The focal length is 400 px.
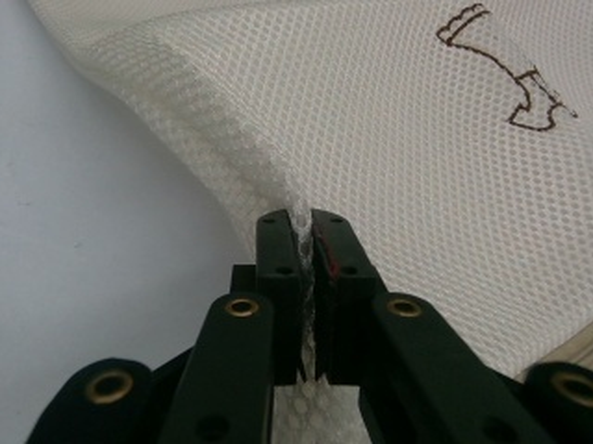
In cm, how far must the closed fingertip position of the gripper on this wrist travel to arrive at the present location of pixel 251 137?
4.1

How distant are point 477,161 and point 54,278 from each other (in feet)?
0.641

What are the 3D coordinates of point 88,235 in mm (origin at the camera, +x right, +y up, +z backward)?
(-87, -6, -160)

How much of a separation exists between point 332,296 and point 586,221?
0.169 metres

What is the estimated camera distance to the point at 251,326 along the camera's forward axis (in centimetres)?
6.7

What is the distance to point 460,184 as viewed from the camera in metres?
0.195

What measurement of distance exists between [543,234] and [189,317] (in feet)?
0.525

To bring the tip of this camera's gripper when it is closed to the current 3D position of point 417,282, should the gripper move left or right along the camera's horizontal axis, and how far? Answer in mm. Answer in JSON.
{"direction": "right", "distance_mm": 50}

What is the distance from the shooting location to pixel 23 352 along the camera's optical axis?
0.133 meters

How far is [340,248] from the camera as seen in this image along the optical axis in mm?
93

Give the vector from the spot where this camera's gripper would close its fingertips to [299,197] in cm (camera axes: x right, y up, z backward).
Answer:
(0.2, 1.5, -0.9)

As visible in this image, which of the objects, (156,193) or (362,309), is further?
(156,193)

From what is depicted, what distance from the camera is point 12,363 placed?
13.0 centimetres

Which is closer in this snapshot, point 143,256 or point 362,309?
point 362,309

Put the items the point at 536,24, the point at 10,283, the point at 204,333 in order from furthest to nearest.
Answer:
1. the point at 536,24
2. the point at 10,283
3. the point at 204,333

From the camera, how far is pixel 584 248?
0.189 metres

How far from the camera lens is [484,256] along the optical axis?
0.598ft

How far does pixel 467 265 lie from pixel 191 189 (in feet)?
0.412

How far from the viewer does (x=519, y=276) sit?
0.181 m

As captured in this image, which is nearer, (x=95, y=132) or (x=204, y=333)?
(x=204, y=333)

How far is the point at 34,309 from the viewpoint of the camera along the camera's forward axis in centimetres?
14.1

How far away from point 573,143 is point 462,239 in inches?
3.45

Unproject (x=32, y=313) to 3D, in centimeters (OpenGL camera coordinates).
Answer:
(-9.8, -3.4, -14.0)

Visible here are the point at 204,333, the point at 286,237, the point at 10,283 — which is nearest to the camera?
the point at 204,333

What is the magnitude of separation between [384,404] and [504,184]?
6.26 inches

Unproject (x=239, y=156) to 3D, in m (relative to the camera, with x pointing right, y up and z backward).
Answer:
(-0.020, 0.023, -0.137)

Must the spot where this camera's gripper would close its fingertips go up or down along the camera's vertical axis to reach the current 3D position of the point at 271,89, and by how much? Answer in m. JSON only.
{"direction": "up", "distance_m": 0.067}
